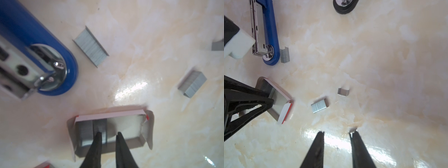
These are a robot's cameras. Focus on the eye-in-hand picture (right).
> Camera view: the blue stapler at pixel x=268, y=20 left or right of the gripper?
Left, that's it.
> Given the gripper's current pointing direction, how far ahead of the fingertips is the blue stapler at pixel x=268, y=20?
187 millimetres along the approach axis.
